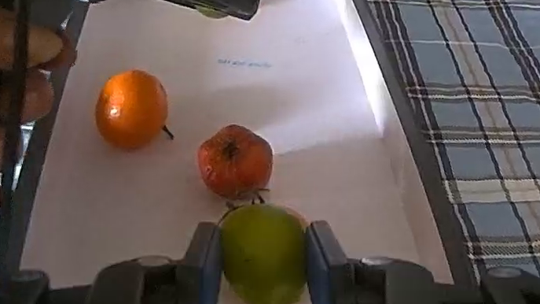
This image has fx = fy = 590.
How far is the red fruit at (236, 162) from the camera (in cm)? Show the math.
Physical size ≈ 3.3 cm
Endpoints: (203, 184), (268, 143)
Size in pixels = √((268 - 203)² + (184 - 143)²) = 77 px
Distance = focal length × physical size / size in pixels = 590 × 3.3 / 77 = 25.3 cm
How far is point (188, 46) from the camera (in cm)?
37.1
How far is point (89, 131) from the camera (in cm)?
30.7
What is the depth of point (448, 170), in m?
0.290
